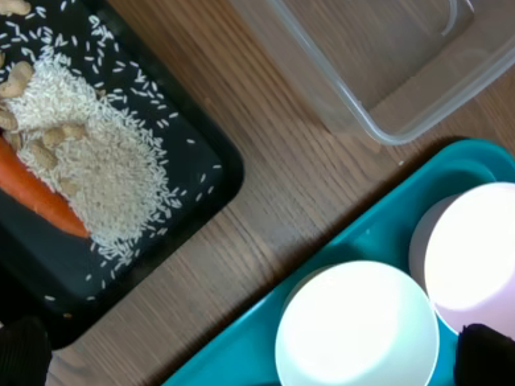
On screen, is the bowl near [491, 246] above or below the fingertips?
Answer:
Above.
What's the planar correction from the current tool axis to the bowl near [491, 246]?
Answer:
Right by 194 mm, then down by 124 mm.
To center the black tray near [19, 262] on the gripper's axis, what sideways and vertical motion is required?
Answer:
Left by 168 mm, then down by 109 mm.
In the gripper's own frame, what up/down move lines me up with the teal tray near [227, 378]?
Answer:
Down by 206 mm.
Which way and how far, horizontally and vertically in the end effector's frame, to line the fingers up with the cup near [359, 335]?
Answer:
Right by 83 mm, then down by 177 mm.
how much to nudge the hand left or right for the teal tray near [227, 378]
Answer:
Left by 20 mm.
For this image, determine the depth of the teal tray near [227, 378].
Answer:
~332 mm.
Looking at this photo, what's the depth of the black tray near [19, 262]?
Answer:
~305 mm.
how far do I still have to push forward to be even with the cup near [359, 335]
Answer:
~179 mm.
